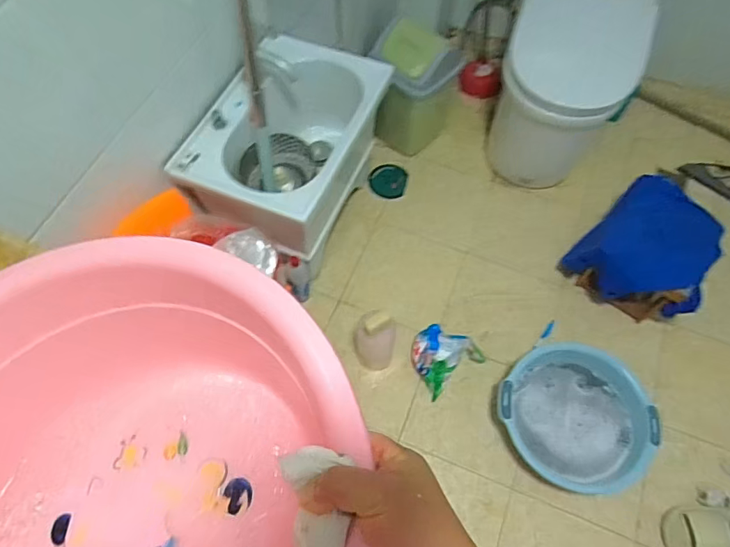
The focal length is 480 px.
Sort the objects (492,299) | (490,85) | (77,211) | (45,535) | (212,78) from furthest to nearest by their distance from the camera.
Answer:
(490,85) → (492,299) → (212,78) → (77,211) → (45,535)

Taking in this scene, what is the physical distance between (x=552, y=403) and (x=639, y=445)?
8.98 inches

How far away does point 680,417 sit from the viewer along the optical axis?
1424 mm

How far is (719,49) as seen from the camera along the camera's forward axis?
1783 mm

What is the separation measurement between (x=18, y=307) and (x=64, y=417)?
5.16 inches

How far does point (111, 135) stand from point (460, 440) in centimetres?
115.4

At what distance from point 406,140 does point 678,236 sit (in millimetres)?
928

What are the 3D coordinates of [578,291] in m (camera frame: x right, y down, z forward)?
(0.683, 0.059, 1.534)

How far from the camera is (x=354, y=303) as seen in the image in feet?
4.945

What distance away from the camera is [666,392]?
1.452 metres

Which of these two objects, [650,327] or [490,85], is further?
[490,85]

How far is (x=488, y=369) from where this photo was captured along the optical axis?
141.9 centimetres

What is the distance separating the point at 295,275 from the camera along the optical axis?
1.414m

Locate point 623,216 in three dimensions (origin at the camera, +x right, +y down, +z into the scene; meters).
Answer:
(0.753, -0.168, 1.398)

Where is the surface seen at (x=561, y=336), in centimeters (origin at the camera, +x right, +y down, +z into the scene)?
(62.6, 20.1, 153.1)

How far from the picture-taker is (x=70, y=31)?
31.77 inches

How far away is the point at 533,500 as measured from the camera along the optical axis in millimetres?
1274

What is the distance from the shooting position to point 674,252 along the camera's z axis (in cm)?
130.0

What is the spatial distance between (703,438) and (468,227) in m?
0.937

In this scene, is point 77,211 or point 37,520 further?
point 77,211

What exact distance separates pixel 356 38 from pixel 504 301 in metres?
0.935

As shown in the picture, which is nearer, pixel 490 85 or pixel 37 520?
pixel 37 520

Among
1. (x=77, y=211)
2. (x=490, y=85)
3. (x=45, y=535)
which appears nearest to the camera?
(x=45, y=535)
